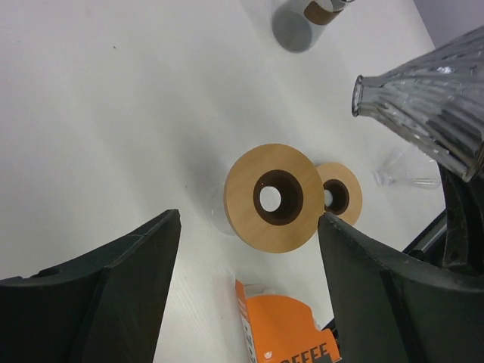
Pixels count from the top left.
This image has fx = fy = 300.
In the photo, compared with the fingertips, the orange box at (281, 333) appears lower.
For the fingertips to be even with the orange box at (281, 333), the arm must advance 2.0 cm.
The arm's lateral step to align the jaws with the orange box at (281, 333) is 4.8 cm right.
